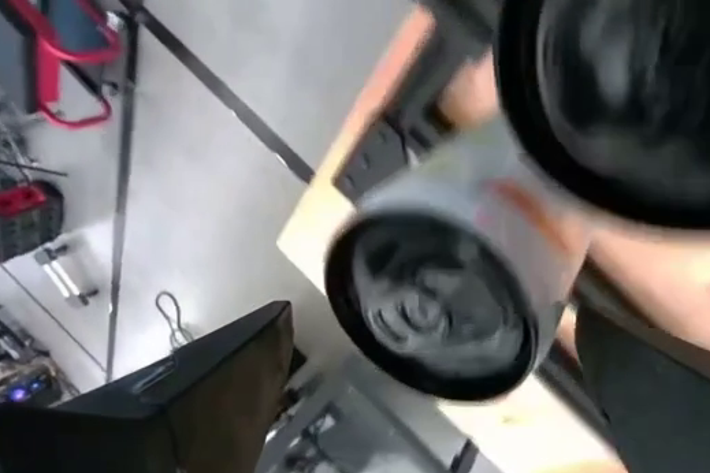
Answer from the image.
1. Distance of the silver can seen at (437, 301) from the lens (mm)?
112 mm.
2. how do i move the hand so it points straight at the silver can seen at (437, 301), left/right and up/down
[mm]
Right 2 mm, up 5 mm.
